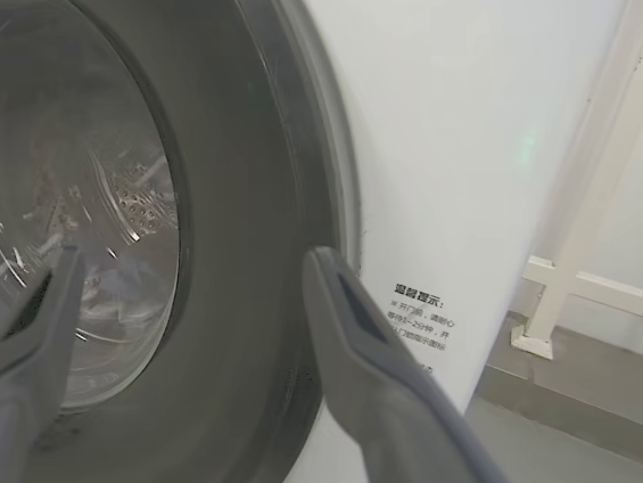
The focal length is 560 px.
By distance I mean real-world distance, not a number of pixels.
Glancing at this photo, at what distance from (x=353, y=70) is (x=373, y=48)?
0.012m

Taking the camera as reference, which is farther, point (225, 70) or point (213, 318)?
point (213, 318)

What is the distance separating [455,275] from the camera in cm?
26.6

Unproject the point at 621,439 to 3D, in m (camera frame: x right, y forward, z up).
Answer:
(0.457, 1.040, -0.302)

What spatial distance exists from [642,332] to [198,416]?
1043mm

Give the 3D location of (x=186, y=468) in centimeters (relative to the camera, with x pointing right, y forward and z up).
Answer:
(-6.9, 29.6, -11.7)

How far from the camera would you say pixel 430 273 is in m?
0.268

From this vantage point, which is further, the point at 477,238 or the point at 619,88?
the point at 619,88

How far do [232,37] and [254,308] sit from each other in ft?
0.392

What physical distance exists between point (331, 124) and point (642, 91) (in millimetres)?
763

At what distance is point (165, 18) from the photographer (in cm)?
23.1

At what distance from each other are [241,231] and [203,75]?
0.234 ft

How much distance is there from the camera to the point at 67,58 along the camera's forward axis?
30.6 cm

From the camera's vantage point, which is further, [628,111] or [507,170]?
[628,111]

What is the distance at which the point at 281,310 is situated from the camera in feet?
0.823

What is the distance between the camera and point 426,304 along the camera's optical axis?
10.77 inches

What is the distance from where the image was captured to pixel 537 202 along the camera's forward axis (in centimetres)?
24.9

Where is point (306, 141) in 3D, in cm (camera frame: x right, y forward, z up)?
(-0.5, 22.6, 4.0)

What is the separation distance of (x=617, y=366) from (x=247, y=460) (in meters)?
0.999

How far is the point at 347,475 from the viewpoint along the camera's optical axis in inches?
12.46

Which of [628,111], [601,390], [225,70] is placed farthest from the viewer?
[601,390]

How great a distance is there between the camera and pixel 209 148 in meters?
0.247

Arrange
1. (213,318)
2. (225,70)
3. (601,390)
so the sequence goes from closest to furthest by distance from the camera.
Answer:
(225,70)
(213,318)
(601,390)
